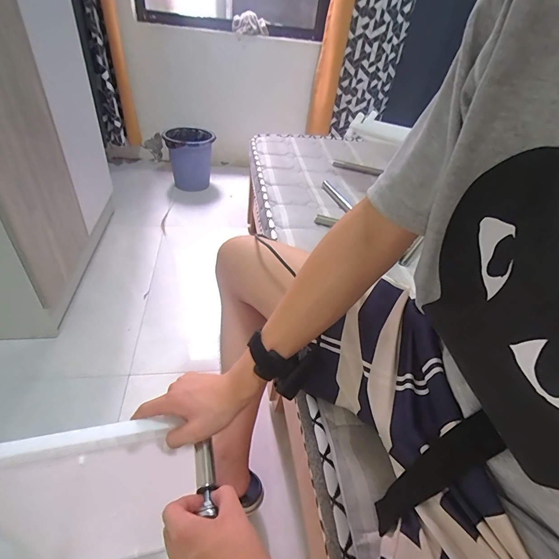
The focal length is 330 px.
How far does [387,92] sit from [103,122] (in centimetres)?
151.3

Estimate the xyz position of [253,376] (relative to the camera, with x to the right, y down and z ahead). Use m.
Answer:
(-0.031, 0.117, 0.401)

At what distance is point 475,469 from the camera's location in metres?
0.271

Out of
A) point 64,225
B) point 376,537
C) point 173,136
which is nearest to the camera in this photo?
point 376,537

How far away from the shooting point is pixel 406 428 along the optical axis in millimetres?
349

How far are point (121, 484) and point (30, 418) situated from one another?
1.242 ft

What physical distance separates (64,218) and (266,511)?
1015 millimetres

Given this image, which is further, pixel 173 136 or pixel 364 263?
pixel 173 136

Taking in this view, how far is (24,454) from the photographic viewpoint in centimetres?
36.5

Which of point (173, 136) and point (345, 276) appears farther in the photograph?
point (173, 136)

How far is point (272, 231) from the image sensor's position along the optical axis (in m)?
0.762

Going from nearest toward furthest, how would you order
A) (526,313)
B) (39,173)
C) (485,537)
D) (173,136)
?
1. (526,313)
2. (485,537)
3. (39,173)
4. (173,136)

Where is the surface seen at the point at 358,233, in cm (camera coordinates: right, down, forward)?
(7.9, -4.7, 33.7)

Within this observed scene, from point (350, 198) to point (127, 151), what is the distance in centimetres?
145.3

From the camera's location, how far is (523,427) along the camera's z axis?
0.729 ft

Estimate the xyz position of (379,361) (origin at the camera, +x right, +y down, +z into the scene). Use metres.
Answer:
(0.121, 0.099, 0.404)

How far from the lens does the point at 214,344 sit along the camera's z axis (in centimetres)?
107.3

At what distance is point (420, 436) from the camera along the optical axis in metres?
0.332

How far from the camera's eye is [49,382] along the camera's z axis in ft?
2.850

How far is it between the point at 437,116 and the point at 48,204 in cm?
108.3

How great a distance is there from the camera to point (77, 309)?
41.14 inches

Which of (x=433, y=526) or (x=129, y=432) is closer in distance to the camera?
(x=433, y=526)

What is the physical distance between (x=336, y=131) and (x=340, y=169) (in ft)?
3.239
